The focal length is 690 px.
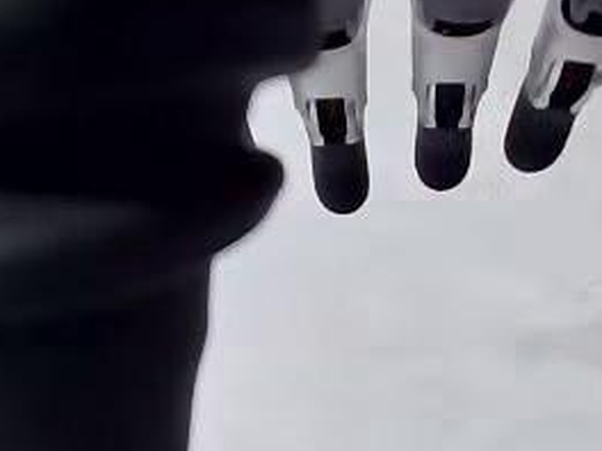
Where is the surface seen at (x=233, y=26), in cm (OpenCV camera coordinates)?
(-0.5, -1.6, 5.9)

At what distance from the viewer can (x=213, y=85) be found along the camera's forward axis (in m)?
0.060

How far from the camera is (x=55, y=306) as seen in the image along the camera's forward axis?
57 millimetres

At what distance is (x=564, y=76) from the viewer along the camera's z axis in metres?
0.141

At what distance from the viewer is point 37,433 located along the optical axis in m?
0.059

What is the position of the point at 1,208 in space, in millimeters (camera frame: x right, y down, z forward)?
(-22, -1, 54)

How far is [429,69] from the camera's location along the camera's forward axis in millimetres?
153

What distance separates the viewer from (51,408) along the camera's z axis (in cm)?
5.9

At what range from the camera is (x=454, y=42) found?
0.140 m

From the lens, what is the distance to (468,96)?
0.530 feet

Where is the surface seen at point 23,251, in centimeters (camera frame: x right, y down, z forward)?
(-2.1, 0.2, 5.5)

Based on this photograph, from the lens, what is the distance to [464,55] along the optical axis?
0.476 ft
